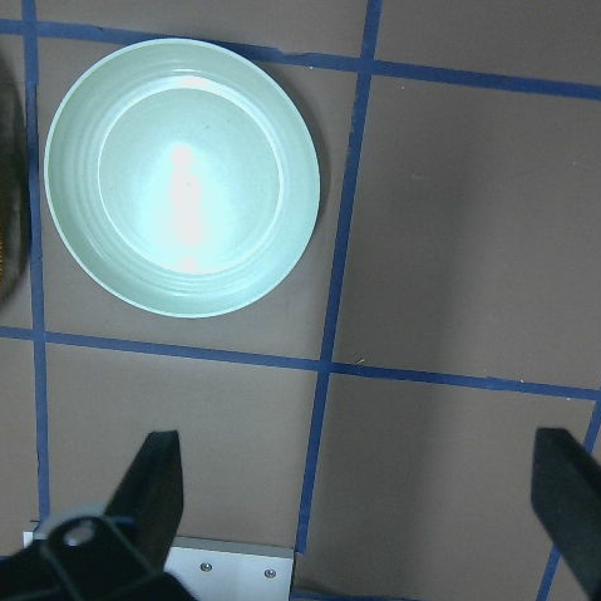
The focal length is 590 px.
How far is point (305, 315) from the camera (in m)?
0.47
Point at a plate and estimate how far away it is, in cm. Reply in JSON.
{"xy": [182, 176], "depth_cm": 43.4}
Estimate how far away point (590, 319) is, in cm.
47.4
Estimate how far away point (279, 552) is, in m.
0.55
